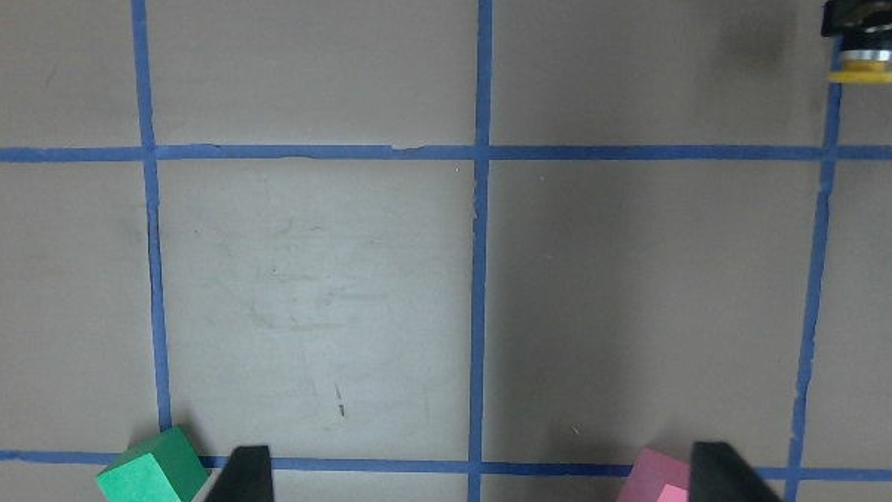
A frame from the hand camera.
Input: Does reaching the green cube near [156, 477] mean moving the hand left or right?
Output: Left.
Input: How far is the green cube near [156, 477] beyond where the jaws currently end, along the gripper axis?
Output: 30 cm.
